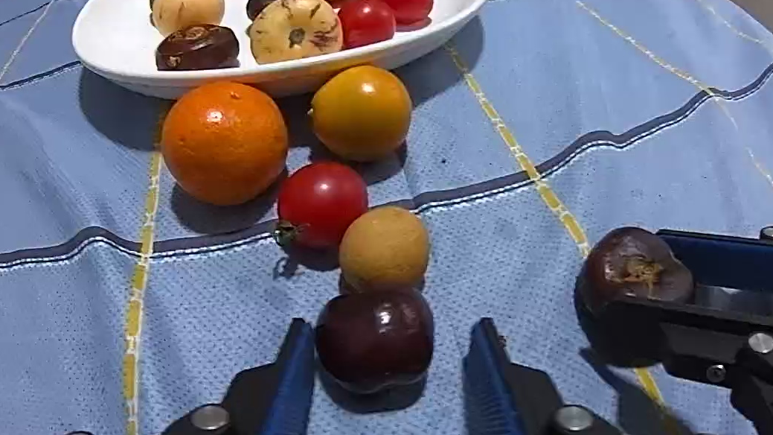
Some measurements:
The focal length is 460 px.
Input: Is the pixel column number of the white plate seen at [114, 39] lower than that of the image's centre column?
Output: yes
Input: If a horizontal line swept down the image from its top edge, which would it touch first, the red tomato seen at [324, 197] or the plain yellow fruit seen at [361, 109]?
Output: the plain yellow fruit
